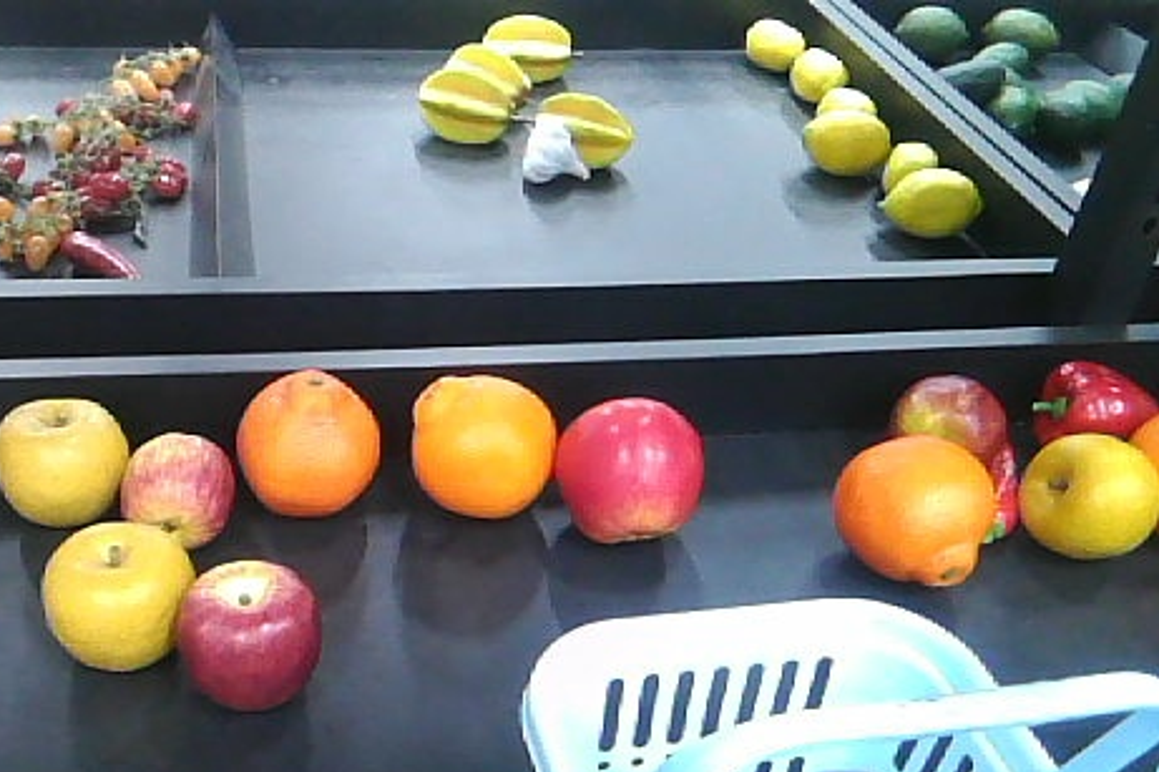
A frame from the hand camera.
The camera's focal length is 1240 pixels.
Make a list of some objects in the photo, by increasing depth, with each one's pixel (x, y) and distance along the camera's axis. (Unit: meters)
- red apple: [250, 632], 0.642 m
- yellow apple: [114, 592], 0.661 m
- orange fruit: [918, 509], 0.744 m
- red apple: [182, 484], 0.744 m
- red apple: [629, 468], 0.756 m
- orange fruit: [307, 443], 0.766 m
- orange fruit: [483, 446], 0.770 m
- red apple: [959, 408], 0.832 m
- yellow lemon: [936, 202], 1.140 m
- yellow lemon: [843, 142], 1.233 m
- yellow lemon: [818, 71], 1.386 m
- yellow lemon: [773, 44], 1.452 m

